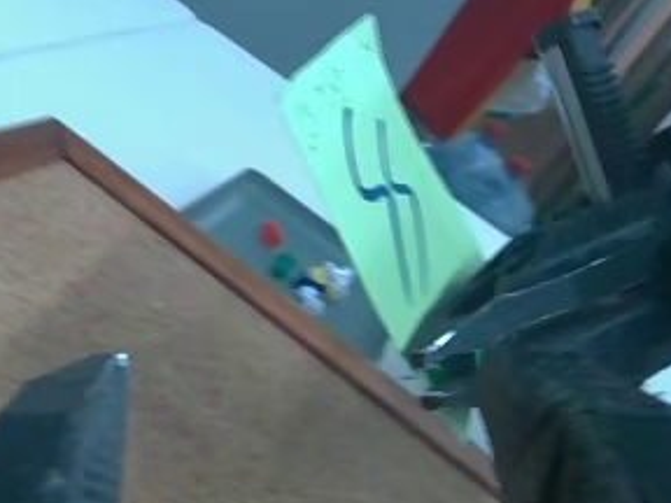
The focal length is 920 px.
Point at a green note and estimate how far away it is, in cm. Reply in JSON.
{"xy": [406, 236], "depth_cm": 18.3}
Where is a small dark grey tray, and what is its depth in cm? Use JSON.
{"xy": [236, 208], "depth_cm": 38.1}
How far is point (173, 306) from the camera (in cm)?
27.7
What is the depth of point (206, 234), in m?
0.322
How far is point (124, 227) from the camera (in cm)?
29.9
